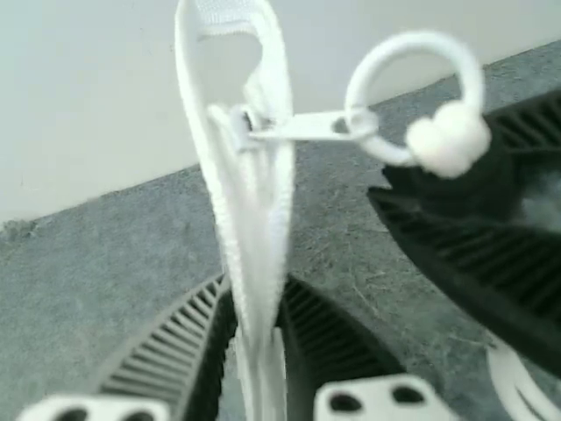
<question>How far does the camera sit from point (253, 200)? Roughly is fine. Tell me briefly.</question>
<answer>0.12 m from the camera.</answer>
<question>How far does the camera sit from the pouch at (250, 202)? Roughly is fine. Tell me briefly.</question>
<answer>0.12 m from the camera.</answer>
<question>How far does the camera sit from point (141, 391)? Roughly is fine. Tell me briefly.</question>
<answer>0.08 m from the camera.</answer>
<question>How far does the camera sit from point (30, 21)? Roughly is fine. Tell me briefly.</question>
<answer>0.34 m from the camera.</answer>
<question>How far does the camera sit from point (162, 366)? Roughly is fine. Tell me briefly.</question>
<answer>0.09 m from the camera.</answer>
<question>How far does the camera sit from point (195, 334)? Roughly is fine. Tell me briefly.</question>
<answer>0.10 m from the camera.</answer>
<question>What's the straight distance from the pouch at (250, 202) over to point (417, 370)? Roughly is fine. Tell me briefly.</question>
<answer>Around 0.15 m, point to point.</answer>
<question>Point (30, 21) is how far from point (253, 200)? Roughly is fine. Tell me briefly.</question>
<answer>Just about 0.34 m.</answer>
